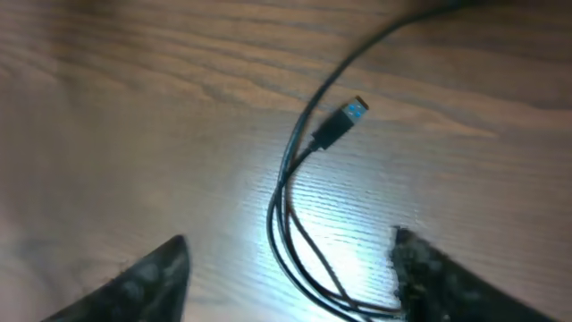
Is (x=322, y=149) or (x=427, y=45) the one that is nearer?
(x=427, y=45)

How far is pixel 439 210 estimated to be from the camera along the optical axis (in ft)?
0.648

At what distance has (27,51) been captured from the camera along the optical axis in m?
0.293

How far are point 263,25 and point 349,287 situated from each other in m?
0.212

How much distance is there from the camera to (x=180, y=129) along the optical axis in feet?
0.824

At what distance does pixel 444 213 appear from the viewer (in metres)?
0.197

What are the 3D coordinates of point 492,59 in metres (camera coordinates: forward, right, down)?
(0.173, 0.126, -0.060)

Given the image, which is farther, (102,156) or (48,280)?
(48,280)

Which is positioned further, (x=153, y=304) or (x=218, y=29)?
(x=218, y=29)

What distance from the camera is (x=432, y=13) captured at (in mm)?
178

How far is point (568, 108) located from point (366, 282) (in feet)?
0.556

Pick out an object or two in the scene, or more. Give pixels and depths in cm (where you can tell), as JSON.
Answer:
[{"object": "black cable", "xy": [290, 223]}, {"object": "blue-tipped plug", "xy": [344, 121], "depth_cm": 20.6}]

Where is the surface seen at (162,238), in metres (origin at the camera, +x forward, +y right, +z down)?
(0.282, -0.118, 0.077)

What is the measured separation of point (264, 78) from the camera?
0.720 ft

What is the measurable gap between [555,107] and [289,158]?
167 mm

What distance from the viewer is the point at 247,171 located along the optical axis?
239 millimetres

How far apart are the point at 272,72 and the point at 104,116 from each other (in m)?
0.176

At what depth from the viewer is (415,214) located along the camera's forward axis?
8.00 inches
